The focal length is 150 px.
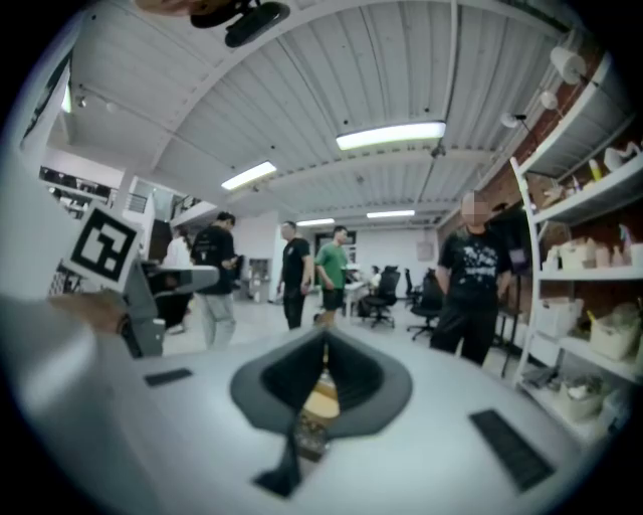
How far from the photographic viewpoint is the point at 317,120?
1567 mm

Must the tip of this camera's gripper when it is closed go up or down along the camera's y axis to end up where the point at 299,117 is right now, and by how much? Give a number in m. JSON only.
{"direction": "up", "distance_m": 1.767}

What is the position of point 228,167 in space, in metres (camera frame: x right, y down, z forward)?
(-1.897, -1.650, 2.378)

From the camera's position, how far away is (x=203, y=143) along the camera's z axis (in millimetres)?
1677

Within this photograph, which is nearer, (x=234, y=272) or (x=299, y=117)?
(x=299, y=117)

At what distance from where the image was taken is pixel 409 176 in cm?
260.8

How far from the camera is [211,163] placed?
2.178 meters

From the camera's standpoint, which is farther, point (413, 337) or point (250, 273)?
point (250, 273)

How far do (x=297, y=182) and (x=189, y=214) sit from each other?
5039mm

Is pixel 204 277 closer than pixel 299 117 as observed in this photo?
Yes

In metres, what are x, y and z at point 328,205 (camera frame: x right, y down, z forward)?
(0.032, -1.390, 4.307)

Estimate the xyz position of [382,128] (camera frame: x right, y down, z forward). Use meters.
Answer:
(0.574, -1.296, 1.251)

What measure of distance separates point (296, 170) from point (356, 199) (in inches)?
70.94

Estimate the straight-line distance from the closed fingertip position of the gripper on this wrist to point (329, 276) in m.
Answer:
1.879

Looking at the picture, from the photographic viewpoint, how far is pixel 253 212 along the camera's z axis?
15.591 feet

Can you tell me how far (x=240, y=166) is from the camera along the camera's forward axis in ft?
7.896

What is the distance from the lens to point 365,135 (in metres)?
1.369

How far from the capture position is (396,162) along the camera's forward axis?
2.032 meters

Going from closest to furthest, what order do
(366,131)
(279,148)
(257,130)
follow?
(366,131) → (257,130) → (279,148)

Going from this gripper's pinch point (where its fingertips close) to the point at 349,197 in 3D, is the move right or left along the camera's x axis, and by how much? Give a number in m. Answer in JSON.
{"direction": "right", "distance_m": 0.581}

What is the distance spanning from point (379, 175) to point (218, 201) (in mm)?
4036

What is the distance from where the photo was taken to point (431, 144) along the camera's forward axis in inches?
66.96

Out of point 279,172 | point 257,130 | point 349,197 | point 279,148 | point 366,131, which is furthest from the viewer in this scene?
point 349,197

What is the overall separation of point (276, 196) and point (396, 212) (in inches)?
122.55

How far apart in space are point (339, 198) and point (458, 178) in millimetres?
2821

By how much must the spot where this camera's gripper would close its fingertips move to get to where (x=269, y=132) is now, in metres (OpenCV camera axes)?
(-0.802, -1.761, 1.616)

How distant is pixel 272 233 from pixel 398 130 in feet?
13.288
